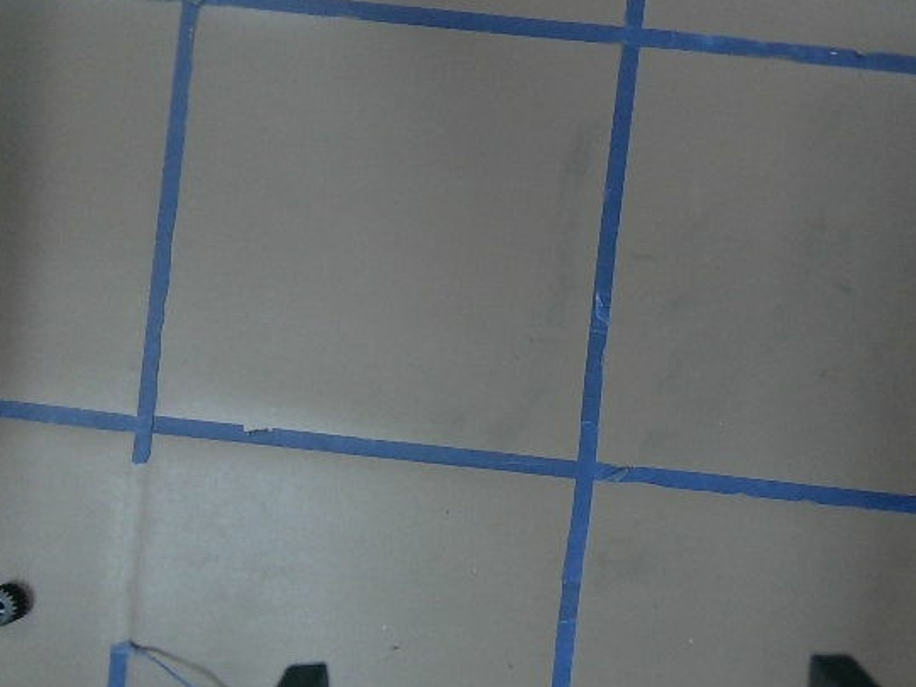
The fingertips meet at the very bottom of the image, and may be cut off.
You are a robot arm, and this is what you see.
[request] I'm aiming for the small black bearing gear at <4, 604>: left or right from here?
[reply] left
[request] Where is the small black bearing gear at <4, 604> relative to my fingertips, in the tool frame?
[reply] 293 mm left, 90 mm down, 267 mm forward
